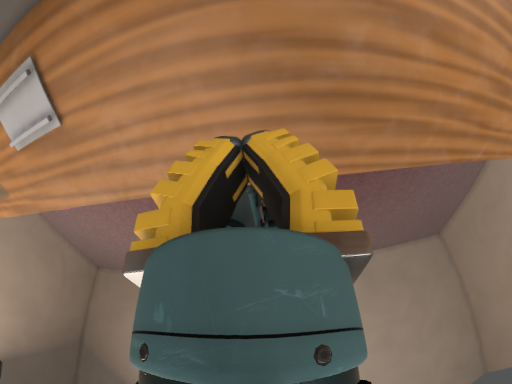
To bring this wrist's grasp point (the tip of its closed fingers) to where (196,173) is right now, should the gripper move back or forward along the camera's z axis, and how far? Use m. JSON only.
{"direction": "back", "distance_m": 0.026}

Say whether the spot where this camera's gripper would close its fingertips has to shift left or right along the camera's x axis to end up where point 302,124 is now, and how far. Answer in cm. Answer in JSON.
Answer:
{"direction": "right", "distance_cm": 5.4}

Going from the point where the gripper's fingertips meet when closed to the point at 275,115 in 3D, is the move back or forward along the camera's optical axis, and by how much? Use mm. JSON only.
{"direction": "forward", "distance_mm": 87}

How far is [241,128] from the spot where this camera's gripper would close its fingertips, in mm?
110

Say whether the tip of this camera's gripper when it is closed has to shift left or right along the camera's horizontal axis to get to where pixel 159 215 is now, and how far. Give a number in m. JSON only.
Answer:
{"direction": "left", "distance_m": 0.031}

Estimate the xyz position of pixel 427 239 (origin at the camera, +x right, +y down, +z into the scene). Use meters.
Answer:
(2.080, 0.576, 2.017)

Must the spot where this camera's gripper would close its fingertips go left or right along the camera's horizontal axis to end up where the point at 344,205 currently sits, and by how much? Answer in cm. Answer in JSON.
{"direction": "right", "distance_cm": 3.5}

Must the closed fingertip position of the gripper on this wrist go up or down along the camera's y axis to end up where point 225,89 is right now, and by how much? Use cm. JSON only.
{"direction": "up", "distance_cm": 8.1}

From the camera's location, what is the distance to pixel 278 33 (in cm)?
14.7

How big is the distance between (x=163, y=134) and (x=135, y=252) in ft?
0.591

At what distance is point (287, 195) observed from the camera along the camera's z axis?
7.9cm

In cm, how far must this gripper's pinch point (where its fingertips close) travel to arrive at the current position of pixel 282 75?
11.2

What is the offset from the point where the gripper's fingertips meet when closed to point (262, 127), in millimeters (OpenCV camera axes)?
(12, -52, 97)

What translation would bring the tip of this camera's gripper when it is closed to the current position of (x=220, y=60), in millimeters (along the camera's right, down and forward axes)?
(-25, -100, 46)

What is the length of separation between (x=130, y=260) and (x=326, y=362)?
2.49 inches

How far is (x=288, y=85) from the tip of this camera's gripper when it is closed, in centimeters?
11.2

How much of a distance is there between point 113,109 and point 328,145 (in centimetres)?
24.0

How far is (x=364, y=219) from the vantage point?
5.417 ft

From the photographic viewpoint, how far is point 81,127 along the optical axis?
0.191 meters

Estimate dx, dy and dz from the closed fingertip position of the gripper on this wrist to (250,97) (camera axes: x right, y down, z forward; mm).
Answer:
(1, -75, 73)
